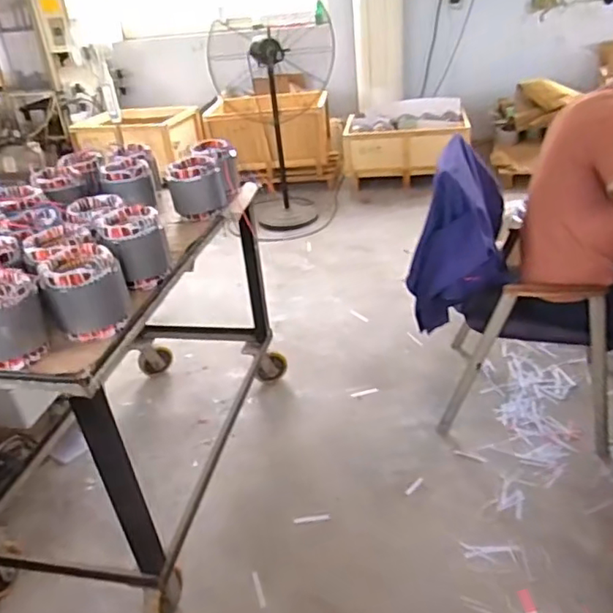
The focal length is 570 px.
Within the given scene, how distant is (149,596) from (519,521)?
114.1 centimetres

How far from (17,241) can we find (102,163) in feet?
2.10

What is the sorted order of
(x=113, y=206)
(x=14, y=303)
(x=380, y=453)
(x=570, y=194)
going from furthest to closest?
(x=380, y=453), (x=570, y=194), (x=113, y=206), (x=14, y=303)

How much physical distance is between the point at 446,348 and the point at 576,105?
1296mm

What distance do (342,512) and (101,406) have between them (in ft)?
3.31

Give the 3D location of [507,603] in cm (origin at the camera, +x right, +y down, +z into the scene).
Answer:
(55.1, 81.6, 156.8)

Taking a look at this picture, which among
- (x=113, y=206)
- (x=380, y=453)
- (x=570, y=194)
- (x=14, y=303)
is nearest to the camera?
(x=14, y=303)

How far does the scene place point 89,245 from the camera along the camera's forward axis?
124.5cm

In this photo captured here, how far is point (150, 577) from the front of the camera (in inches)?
56.19

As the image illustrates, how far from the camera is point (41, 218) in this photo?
148.6 cm

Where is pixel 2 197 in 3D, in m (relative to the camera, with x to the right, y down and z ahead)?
(-0.880, -0.317, 1.655)

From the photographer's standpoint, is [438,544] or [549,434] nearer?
[438,544]

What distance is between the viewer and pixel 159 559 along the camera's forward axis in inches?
55.59

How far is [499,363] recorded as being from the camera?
8.204ft

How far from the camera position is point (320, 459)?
1.98 metres

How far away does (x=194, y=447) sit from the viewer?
2.26m

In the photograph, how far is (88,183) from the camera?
184.3 cm

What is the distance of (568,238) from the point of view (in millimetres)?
1827

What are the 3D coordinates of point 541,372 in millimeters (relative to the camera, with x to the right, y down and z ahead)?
(1038, 292, 2522)

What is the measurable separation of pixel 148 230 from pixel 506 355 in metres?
1.77

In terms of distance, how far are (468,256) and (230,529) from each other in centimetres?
111.1

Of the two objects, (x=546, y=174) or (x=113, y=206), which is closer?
(x=113, y=206)
